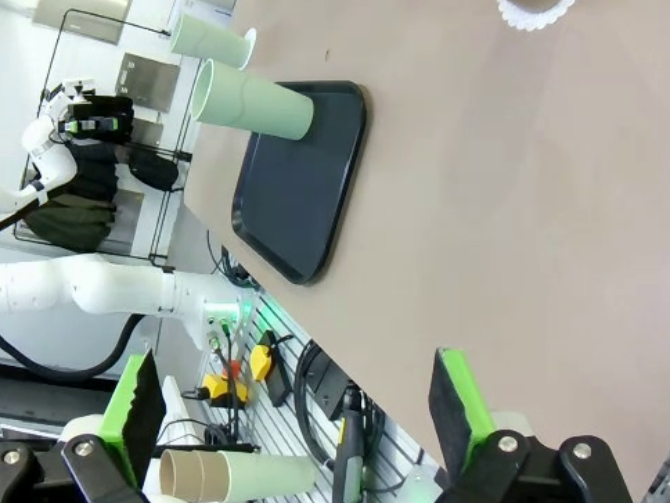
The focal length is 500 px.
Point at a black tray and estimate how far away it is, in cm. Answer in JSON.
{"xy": [291, 191], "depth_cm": 71.9}
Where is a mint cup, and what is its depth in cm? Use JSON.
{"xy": [236, 99], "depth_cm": 63.5}
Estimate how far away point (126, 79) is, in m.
4.182
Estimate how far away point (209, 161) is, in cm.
111.0
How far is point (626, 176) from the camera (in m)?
0.283
